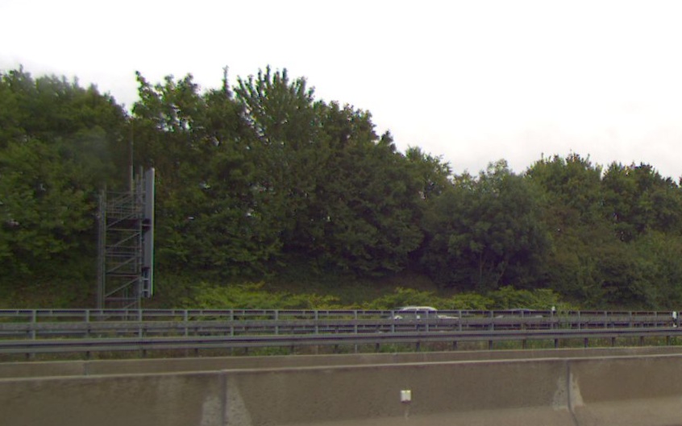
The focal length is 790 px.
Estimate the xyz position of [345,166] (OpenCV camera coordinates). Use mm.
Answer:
(425, -2653, 48779)

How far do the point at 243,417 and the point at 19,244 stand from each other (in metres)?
39.8

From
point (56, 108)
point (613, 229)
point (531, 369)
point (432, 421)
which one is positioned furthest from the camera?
point (613, 229)

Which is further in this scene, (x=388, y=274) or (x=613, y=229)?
(x=613, y=229)

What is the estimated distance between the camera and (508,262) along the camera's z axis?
5045 cm

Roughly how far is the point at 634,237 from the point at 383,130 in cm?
2139

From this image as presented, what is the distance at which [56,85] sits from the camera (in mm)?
46550

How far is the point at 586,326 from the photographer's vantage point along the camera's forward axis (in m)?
26.7

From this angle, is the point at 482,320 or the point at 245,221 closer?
the point at 482,320

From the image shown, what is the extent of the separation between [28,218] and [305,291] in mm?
14414

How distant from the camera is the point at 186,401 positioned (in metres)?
6.56

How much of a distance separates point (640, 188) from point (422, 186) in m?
18.7

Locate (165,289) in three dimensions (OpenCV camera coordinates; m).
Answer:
(-9.03, 3.96, 44.02)

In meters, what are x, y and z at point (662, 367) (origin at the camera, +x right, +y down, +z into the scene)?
(3.57, 1.64, 8.33)

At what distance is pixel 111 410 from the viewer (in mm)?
6365

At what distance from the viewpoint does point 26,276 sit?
42535 millimetres

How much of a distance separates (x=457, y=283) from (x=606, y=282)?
1107 centimetres

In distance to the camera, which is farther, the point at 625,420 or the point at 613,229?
the point at 613,229

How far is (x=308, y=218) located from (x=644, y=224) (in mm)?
26505

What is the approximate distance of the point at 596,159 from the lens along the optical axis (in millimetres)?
66820

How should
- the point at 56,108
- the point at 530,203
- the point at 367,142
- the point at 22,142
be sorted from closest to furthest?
the point at 22,142 → the point at 56,108 → the point at 367,142 → the point at 530,203

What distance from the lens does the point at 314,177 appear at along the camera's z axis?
49.0 metres

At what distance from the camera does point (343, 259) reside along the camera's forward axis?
163 feet
